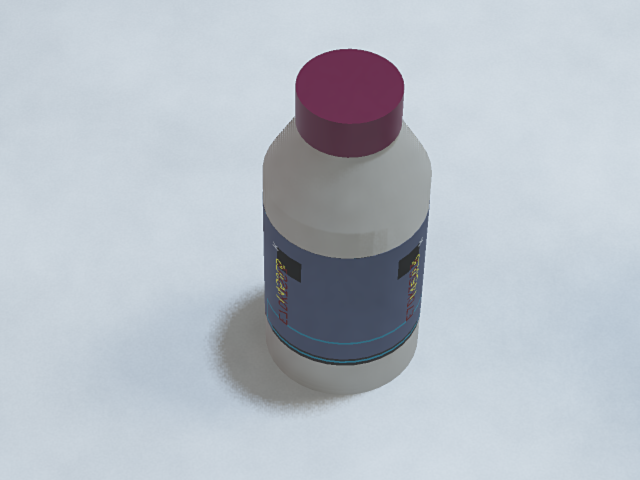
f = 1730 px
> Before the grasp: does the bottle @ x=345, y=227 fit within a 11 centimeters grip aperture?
Yes.
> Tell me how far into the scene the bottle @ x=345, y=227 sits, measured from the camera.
48.1 centimeters.
